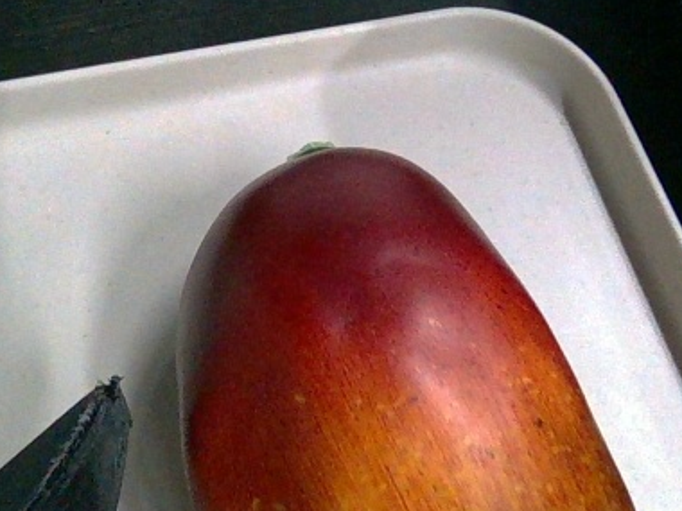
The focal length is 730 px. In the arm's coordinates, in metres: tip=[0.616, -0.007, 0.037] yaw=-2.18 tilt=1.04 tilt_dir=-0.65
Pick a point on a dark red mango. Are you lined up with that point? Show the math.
Dark red mango: pixel (406, 411)
Where the gripper would land if lowered vertically: (415, 393)
Gap right in the picture ≈ -0.003 m
Gap up in the picture ≈ -0.005 m
Picture right, in the arm's axes = (cos(yaw), sin(yaw)) = (cos(-2.18), sin(-2.18)) = (-0.572, -0.820)
Picture up, in the arm's axes = (-sin(yaw), cos(yaw)) = (0.820, -0.572)
Move = gap right * picture right + gap up * picture up = -0.003 * (-0.572, -0.820) + (-0.005) * (0.820, -0.572) = (-0.002, 0.005) m
Goal = tip + move = (0.616, -0.007) + (-0.002, 0.005) = (0.614, -0.002) m
Length of the move = sqrt((-0.002)^2 + 0.005^2) = 0.005 m
Lined up (within 0.02 m)? 0.005 < 0.02, so yes
